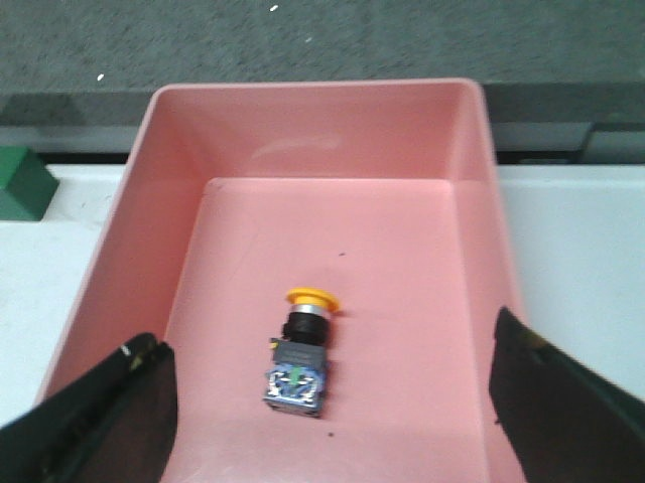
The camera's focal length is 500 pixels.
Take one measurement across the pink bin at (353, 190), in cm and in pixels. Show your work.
Real size: about 23.4 cm
Opposite edges: (86, 281), (513, 281)
Size in the image = 513 - 86 = 427 px
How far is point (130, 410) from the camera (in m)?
0.10
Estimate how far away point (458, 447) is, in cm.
30.5
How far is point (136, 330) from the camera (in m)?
0.33
